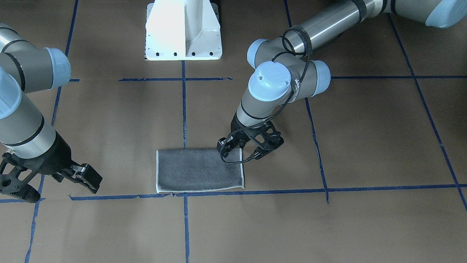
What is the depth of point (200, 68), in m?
1.014
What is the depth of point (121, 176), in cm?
84.8
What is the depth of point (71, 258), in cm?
75.5
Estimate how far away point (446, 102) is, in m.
1.010
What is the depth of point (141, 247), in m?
0.775
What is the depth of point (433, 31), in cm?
113.6
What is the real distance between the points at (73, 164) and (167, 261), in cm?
34.7
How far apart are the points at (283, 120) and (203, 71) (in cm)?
31.3
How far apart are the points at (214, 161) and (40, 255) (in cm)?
51.5
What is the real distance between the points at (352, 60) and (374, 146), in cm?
34.3
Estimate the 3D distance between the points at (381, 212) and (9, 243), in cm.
99.6
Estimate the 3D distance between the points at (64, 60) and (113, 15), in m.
0.614
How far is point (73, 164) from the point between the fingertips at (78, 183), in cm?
10.7
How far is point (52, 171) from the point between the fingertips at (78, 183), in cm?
12.7
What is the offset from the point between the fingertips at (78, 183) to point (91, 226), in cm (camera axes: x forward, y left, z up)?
12.0, 1.8, -12.2
